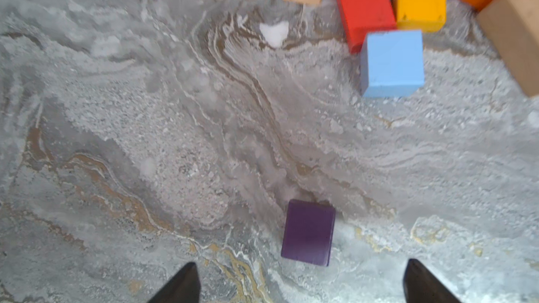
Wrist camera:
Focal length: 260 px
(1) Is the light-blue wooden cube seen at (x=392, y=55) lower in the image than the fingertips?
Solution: no
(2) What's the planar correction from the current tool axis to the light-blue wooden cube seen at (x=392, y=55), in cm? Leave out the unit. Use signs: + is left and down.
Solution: -5.0, -5.8
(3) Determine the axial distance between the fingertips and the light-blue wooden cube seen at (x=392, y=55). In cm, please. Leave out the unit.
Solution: 8.1
